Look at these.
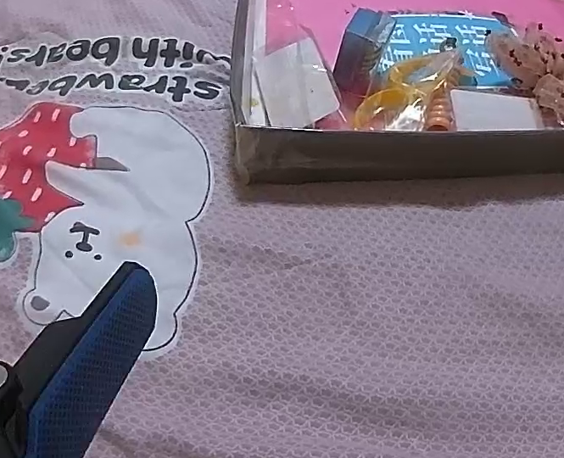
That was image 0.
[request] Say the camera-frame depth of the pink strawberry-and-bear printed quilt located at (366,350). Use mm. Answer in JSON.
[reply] {"value_mm": 205}
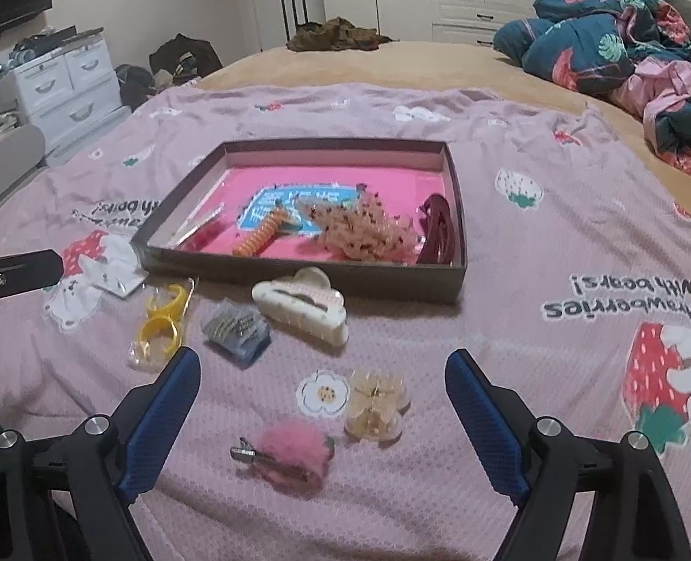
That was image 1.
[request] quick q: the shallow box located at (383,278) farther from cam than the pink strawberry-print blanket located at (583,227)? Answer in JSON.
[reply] {"value": false}
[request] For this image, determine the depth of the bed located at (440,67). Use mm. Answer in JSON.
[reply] {"value_mm": 919}
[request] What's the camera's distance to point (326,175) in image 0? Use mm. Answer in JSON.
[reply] {"value_mm": 258}
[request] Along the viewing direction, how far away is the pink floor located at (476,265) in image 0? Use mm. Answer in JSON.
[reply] {"value_mm": 230}
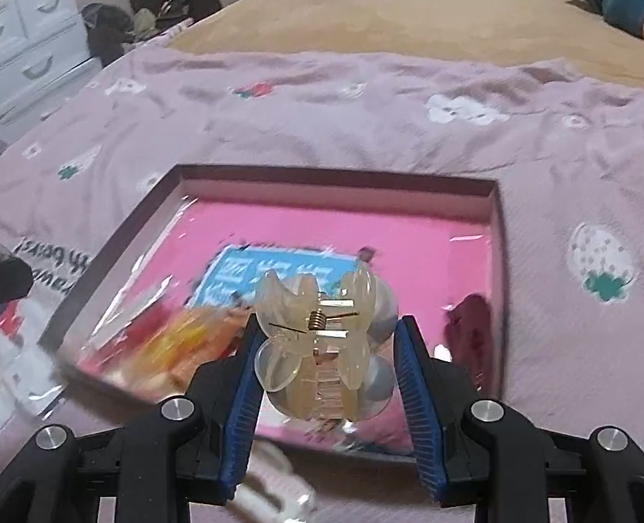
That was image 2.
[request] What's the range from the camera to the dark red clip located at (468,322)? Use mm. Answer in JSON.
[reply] {"value_mm": 245}
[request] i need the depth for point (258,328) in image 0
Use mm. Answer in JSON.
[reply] {"value_mm": 211}
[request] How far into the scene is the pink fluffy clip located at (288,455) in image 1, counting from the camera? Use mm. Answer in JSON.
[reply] {"value_mm": 163}
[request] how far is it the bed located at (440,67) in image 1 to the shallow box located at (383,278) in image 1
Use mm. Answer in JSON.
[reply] {"value_mm": 967}
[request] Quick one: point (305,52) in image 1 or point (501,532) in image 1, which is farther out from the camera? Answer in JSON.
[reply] {"value": "point (305,52) in image 1"}
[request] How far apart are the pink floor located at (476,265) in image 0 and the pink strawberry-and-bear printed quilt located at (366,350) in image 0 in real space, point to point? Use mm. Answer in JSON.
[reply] {"value_mm": 69}
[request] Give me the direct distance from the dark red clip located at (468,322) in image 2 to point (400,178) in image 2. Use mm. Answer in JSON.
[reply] {"value_mm": 146}
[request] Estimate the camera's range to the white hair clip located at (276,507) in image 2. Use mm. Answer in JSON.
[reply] {"value_mm": 187}
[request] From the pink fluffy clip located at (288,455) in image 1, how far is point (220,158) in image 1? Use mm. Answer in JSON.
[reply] {"value_mm": 402}
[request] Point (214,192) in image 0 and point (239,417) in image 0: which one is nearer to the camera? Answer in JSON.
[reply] {"value": "point (239,417) in image 0"}
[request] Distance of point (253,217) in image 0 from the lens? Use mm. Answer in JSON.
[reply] {"value_mm": 245}
